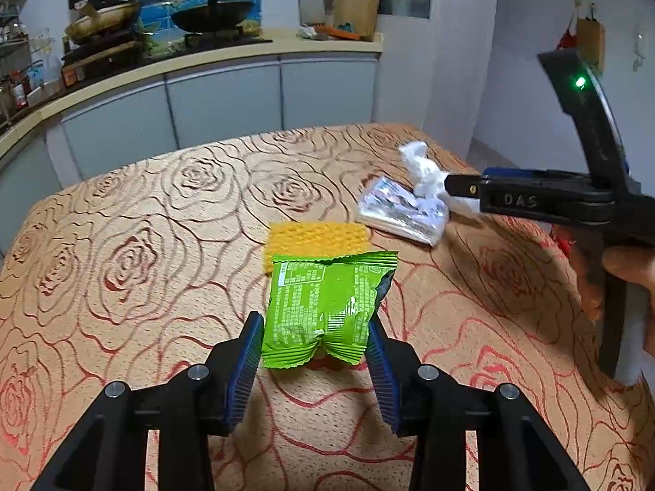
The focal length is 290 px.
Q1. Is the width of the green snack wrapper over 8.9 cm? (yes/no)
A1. No

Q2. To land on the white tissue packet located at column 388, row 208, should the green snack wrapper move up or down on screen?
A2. Up

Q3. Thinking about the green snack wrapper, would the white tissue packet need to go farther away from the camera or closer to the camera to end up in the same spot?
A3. Closer

